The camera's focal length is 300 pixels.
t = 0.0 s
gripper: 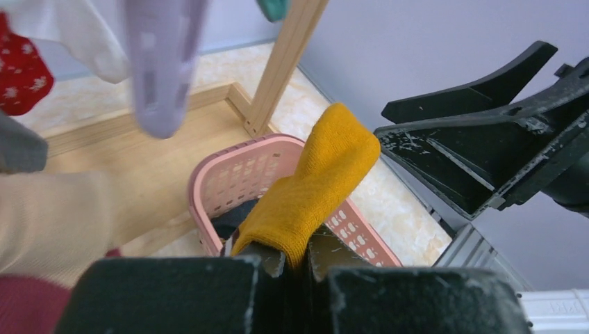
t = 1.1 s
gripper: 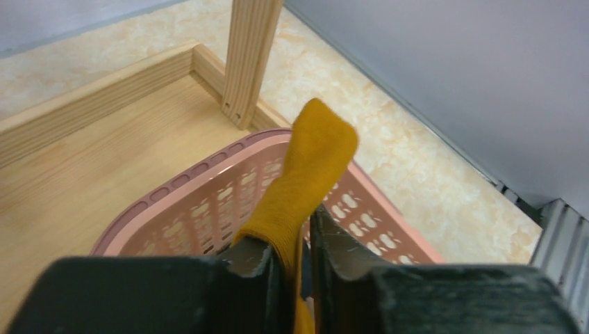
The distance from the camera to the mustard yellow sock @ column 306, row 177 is 12.3 cm.
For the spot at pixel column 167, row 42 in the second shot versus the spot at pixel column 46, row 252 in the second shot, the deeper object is the spot at pixel column 167, row 42 in the second shot.
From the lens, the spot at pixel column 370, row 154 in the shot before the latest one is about 13.4 cm away.
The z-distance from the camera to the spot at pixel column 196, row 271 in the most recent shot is 3.3 cm.
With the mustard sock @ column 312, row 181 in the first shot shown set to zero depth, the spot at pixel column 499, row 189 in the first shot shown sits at 5.2 cm.
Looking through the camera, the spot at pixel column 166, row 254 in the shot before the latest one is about 45.9 cm away.
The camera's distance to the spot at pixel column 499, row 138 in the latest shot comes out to 52.4 cm.
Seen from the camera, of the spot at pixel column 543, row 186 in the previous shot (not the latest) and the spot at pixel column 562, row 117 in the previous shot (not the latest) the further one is the spot at pixel column 543, row 186 in the previous shot (not the latest).
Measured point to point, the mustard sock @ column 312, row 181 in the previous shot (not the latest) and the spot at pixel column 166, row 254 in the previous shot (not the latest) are 42.0 cm apart.
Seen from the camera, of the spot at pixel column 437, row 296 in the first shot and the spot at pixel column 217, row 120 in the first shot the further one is the spot at pixel column 217, row 120 in the first shot.
